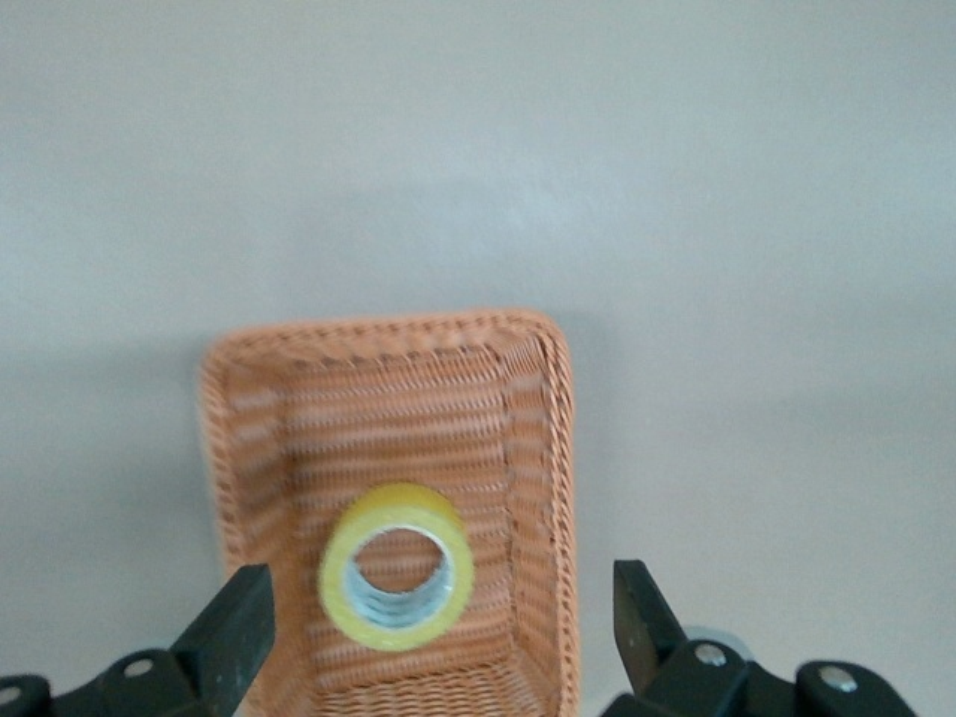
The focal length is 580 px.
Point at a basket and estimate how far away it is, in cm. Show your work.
Location: (323, 411)
Edges: (219, 522), (571, 512)
Span in the image = sqrt((571 - 219)^2 + (522 - 512)^2) = 352 px
Actual span: about 24.1 cm
Distance from the camera = focal length * actual span / span in the image = 580 * 24.1 / 352 = 39.7 cm
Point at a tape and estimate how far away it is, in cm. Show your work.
Location: (386, 620)
Edges: (361, 643), (436, 494)
Span in the image = sqrt((436 - 361)^2 + (643 - 494)^2) = 167 px
Actual span: about 11.9 cm
Distance from the camera = focal length * actual span / span in the image = 580 * 11.9 / 167 = 41.3 cm
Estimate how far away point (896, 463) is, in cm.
50.4
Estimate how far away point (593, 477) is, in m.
0.472
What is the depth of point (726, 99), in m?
0.439
